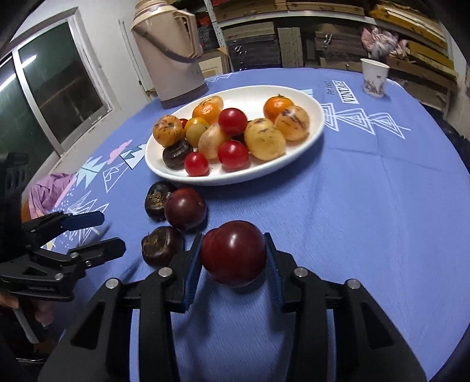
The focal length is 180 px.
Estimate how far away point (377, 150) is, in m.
0.172
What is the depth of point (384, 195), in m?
0.134
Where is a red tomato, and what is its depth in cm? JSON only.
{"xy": [232, 120], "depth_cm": 17.8}
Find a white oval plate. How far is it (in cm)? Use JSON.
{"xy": [247, 98], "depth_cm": 31.0}
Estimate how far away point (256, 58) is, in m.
1.079
